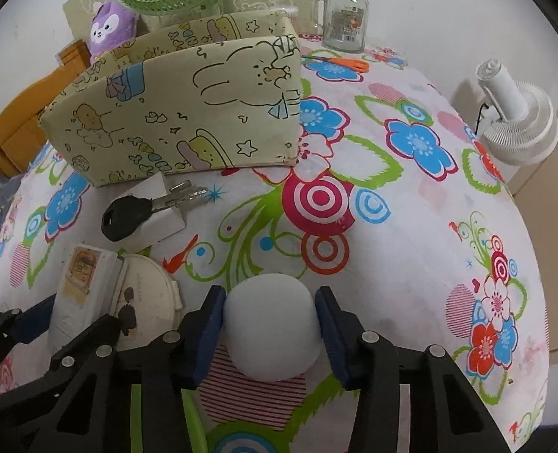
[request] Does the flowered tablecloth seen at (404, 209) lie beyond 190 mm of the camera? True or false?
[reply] false
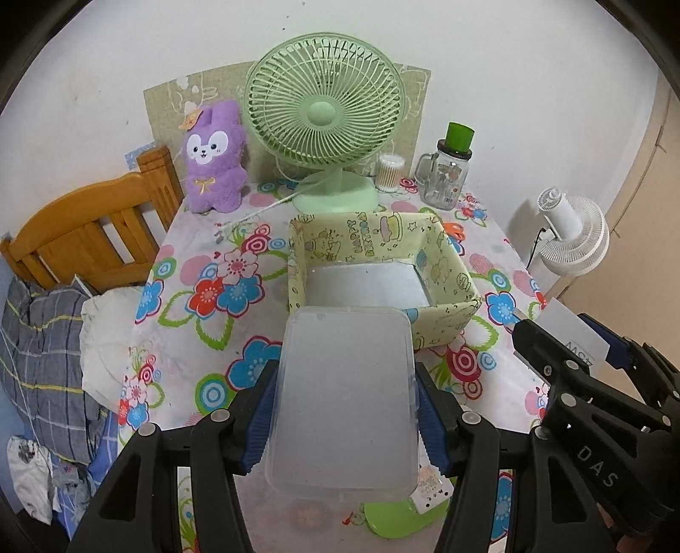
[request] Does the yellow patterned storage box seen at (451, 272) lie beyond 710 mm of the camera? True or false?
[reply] false
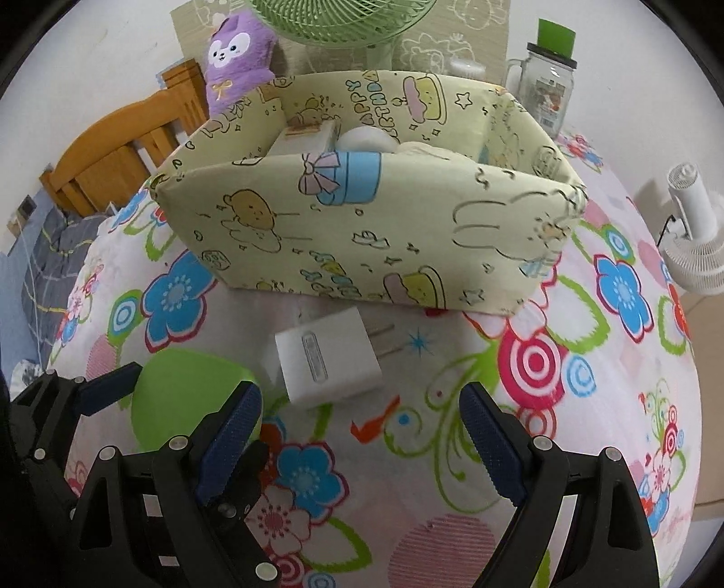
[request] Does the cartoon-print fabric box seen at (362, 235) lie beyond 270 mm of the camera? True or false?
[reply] false
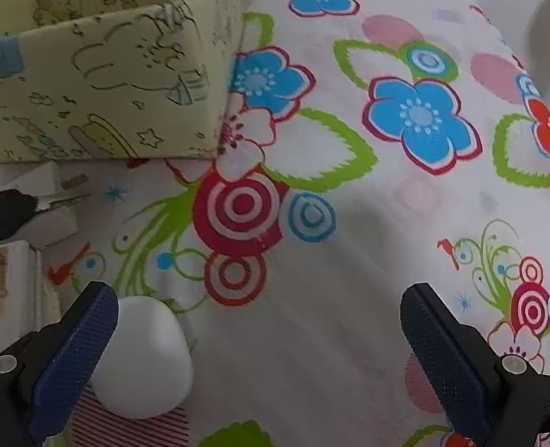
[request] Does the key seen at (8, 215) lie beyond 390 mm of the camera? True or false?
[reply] false
